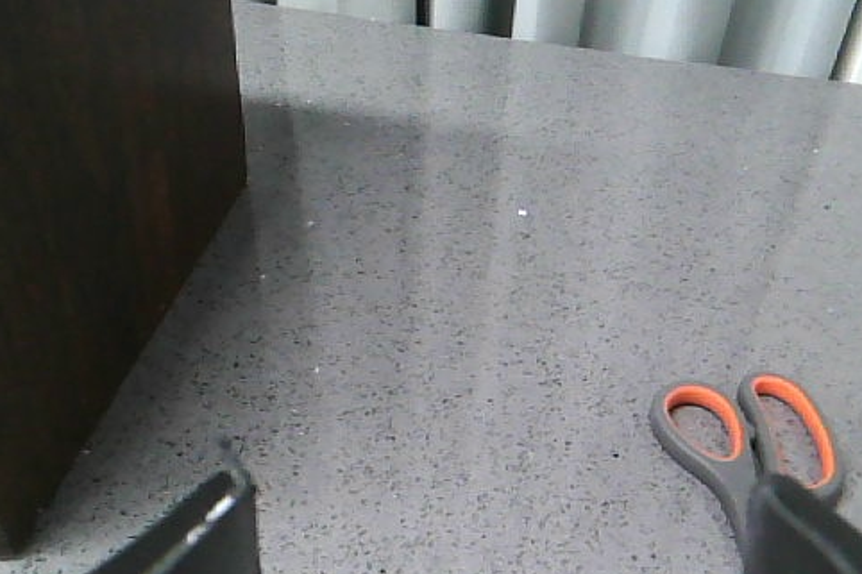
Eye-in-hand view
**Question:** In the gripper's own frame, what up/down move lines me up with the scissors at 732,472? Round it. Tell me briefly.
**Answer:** It's 0.12 m down in the gripper's frame.

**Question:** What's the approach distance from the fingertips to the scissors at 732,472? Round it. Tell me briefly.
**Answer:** 0.20 m or so.

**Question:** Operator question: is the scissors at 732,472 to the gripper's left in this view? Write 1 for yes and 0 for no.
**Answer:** 0

